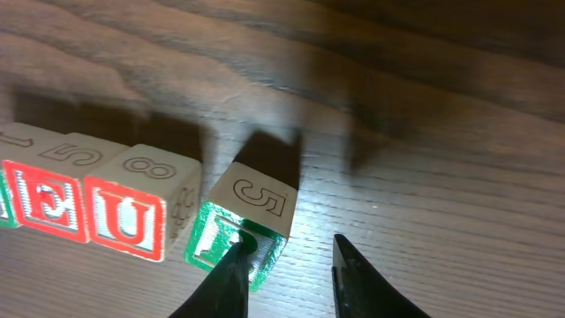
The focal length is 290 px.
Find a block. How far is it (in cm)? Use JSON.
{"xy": [142, 189], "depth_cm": 9.4}
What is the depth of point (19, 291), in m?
0.183
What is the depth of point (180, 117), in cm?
11.4
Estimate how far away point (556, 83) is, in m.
0.087
